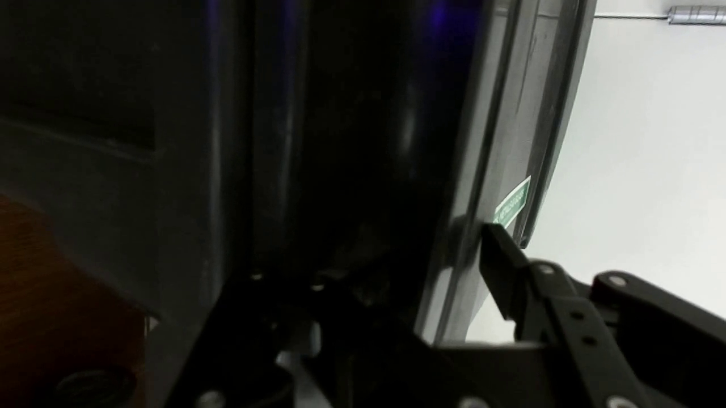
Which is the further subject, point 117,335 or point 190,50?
point 117,335

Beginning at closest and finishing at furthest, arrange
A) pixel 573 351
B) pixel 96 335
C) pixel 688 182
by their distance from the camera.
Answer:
pixel 573 351 < pixel 688 182 < pixel 96 335

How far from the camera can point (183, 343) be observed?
144mm

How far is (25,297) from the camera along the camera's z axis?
0.910 m

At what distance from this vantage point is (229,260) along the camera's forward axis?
0.127 metres

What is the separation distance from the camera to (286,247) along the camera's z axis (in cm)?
12.3

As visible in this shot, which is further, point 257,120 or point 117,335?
point 117,335

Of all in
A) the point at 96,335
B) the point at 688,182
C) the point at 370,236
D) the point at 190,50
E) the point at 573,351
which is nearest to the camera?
the point at 573,351

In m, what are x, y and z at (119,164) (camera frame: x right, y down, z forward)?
(-0.098, -0.016, 0.165)

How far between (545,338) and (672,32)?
0.569 m

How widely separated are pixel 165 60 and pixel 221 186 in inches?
1.49

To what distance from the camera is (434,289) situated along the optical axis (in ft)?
0.461

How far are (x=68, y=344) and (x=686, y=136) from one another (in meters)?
1.298

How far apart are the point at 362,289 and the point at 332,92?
67 millimetres

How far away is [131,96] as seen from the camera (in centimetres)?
15.9

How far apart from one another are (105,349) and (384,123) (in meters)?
1.262

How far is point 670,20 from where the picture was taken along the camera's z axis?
1.647 feet

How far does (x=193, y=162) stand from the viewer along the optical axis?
0.119 metres

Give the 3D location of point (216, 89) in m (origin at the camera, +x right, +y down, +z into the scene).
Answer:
(-0.039, -0.031, 0.110)

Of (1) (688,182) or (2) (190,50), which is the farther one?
(1) (688,182)

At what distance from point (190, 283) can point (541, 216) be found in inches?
22.56

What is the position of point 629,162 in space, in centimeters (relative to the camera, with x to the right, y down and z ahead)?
(34.7, -5.8, 55.0)

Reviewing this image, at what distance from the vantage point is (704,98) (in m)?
0.498
